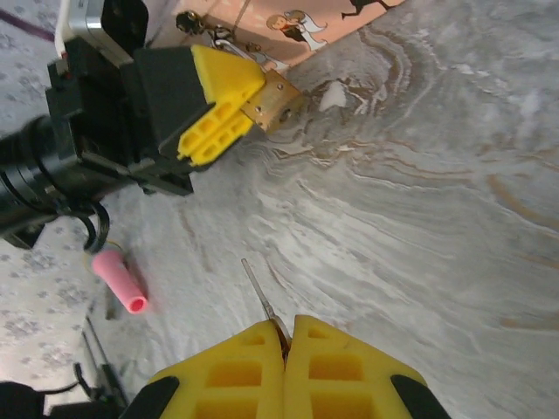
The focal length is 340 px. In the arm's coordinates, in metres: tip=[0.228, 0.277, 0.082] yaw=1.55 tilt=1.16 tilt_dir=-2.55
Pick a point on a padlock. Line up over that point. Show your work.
Padlock: at (272, 100)
Spot straight below the gripper: (422, 341)
Offset right in the picture ≈ -0.042 m
Offset up in the picture ≈ 0.126 m
Picture right, in the arm's axes = (cos(yaw), sin(yaw)) = (cos(1.55), sin(1.55)) = (0.021, 1.000)
Picture up, in the arm's axes = (-sin(yaw), cos(yaw)) = (-1.000, 0.021)
Move = offset right × picture right + offset up × picture up = -0.042 × (0.021, 1.000) + 0.126 × (-1.000, 0.021) = (-0.127, -0.039) m
New position = tip + move = (0.228, 0.277) + (-0.127, -0.039) = (0.101, 0.238) m
Distance to move = √((-0.127)² + (-0.039)²) = 0.133 m
Lined up before moving (within 0.02 m)? 0.133 ≥ 0.02, so no
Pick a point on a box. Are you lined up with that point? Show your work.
Box: at (301, 22)
Spot straight below the gripper: (422, 341)
Offset right in the picture ≈ -0.022 m
Offset up in the picture ≈ 0.175 m
Picture right, in the arm's axes = (cos(yaw), sin(yaw)) = (cos(1.55), sin(1.55)) = (0.021, 1.000)
Picture up, in the arm's axes = (-sin(yaw), cos(yaw)) = (-1.000, 0.021)
Move = offset right × picture right + offset up × picture up = -0.022 × (0.021, 1.000) + 0.175 × (-1.000, 0.021) = (-0.175, -0.018) m
New position = tip + move = (0.228, 0.277) + (-0.175, -0.018) = (0.053, 0.259) m
Distance to move = √((-0.175)² + (-0.018)²) = 0.176 m
Lined up (within 0.02 m)? 0.176 ≥ 0.02, so no
